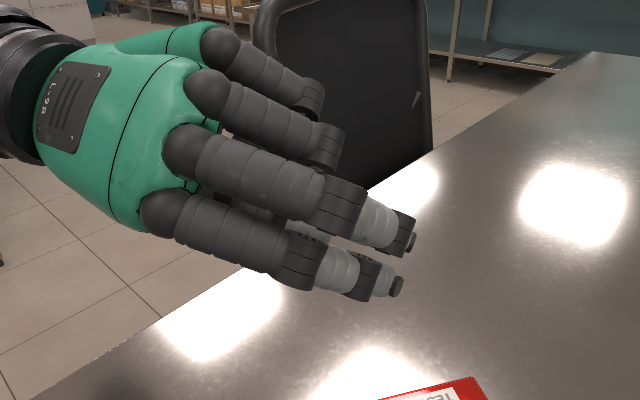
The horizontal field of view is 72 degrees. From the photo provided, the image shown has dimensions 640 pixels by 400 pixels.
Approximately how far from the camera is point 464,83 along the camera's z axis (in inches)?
148.63

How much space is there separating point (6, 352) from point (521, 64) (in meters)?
3.507

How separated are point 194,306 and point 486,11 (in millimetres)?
4244

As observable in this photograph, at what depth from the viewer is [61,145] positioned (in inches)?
6.29

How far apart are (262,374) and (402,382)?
0.357 ft

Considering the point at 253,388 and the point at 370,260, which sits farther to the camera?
the point at 253,388

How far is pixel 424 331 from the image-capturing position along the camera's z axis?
38.1 cm

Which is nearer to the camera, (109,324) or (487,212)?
(487,212)

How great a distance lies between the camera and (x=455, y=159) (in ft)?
2.178

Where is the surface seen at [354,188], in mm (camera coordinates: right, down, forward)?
(10, -3, 132)

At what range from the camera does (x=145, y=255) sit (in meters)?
1.839

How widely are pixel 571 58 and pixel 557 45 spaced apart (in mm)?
350

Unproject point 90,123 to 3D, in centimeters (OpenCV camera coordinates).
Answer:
(-7.9, -2.6, 15.2)

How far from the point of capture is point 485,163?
2.133 feet

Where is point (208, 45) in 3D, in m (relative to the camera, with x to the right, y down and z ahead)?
(-0.037, -0.052, 0.149)

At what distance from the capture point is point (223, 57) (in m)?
0.150

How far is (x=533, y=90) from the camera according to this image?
93.4cm

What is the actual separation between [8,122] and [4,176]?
2.841 meters

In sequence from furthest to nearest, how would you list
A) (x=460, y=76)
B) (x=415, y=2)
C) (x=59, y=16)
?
(x=59, y=16)
(x=460, y=76)
(x=415, y=2)

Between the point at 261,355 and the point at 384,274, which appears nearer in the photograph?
the point at 384,274

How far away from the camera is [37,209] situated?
217.4 cm

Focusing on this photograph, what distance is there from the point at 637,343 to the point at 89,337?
5.066 feet

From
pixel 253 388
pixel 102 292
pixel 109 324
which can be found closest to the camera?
pixel 253 388
